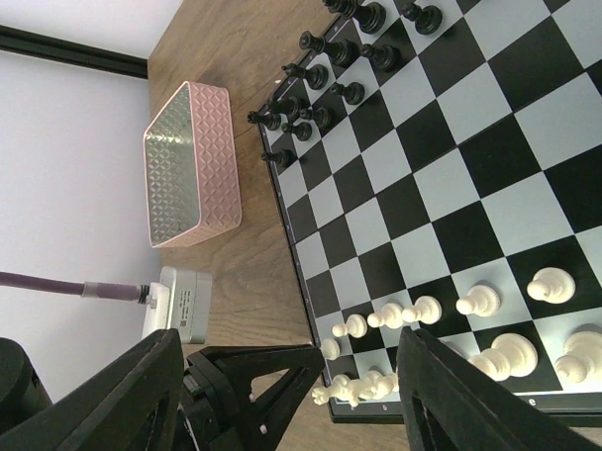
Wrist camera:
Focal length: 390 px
The sideways correction needed to align the end effector with the board at [442, 186] is 8.7 centimetres to the right.
Relative to the gripper, the white pawn at [552, 285] is on the right.
The fingertips would come level with the board at [442, 186] after a forward move of 13.5 centimetres.
The along-axis distance from the fingertips to the white pawn at [552, 285] works out to 6.8 centimetres.
